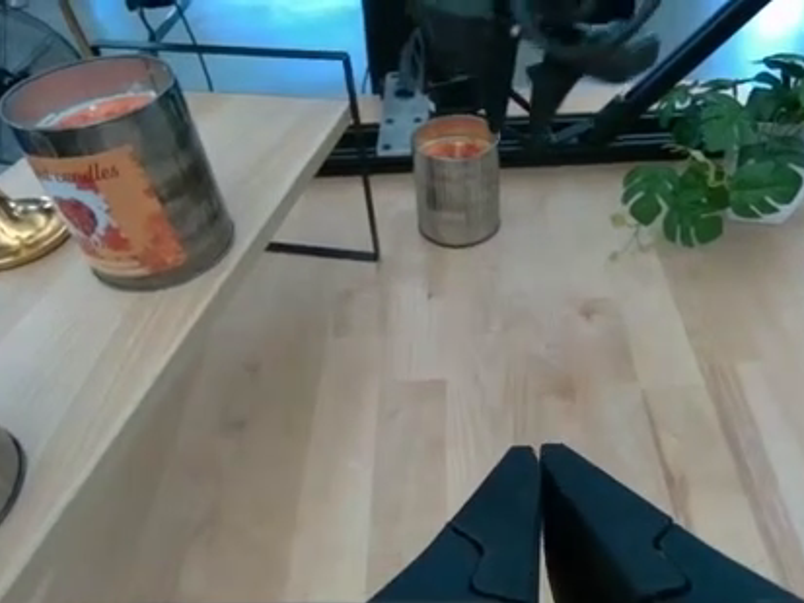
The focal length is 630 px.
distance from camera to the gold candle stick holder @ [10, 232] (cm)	34.5
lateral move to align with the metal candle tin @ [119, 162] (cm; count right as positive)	-16.7
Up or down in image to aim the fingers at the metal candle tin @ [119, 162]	up
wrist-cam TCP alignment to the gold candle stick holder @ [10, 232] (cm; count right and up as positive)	(-26.6, 0.3)
